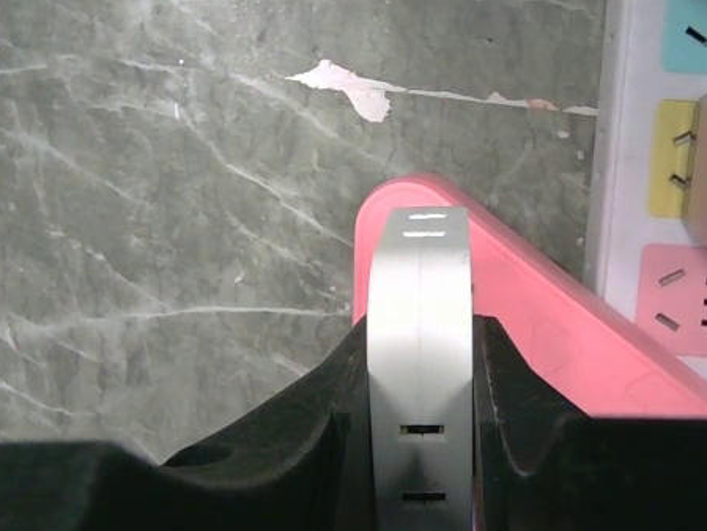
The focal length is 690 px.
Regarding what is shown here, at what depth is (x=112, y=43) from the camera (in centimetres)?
24.1

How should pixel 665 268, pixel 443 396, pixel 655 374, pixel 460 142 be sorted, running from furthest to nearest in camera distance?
pixel 460 142 > pixel 665 268 > pixel 655 374 > pixel 443 396

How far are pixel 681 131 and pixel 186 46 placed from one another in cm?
16.2

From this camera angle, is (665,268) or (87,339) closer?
(665,268)

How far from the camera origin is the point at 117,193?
25.0 centimetres

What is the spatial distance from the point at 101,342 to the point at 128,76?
3.70 inches

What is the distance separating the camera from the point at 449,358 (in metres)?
0.107

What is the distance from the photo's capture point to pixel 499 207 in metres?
0.228

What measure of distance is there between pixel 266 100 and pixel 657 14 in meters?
0.127

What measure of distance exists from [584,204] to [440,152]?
0.052 meters

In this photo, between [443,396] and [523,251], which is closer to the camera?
[443,396]

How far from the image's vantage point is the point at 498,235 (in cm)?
17.5

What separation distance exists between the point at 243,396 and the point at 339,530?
0.164 m

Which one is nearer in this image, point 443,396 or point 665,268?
point 443,396

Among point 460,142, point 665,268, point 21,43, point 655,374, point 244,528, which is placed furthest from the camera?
point 21,43

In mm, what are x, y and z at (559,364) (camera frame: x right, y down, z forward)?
(54, 26, 174)

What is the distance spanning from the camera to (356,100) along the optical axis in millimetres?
230

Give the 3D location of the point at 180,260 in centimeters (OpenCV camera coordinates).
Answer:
(-5.9, -0.2, 25.0)

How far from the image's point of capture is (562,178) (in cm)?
22.2

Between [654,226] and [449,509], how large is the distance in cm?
11.9

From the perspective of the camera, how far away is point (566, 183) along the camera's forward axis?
22.2 centimetres

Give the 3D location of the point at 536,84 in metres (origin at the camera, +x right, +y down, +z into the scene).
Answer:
(0.060, -0.060, 0.219)

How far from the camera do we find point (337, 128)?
233 mm
